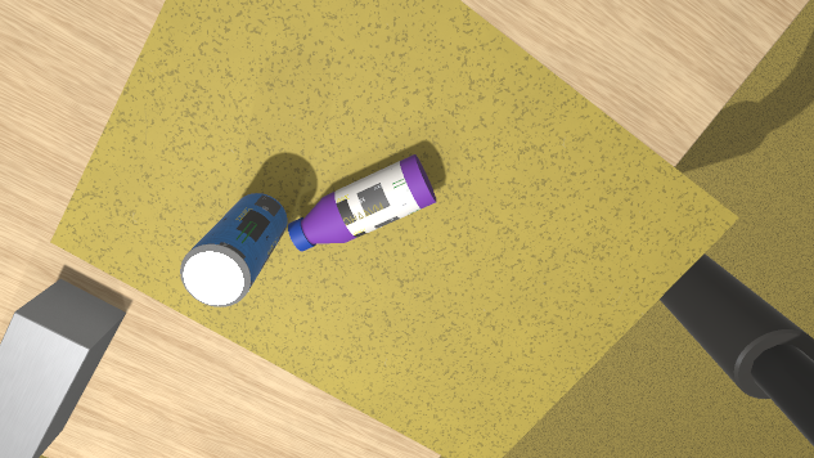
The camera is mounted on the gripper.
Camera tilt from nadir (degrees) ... 21°
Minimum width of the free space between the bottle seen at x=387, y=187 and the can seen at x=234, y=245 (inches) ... 0.2 inches
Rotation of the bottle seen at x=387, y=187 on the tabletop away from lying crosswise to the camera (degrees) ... 25°
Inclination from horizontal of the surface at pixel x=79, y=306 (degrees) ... 90°
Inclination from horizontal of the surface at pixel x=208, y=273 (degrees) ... 0°
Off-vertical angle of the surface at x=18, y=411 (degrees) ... 90°
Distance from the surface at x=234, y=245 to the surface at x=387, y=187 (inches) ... 5.4 inches
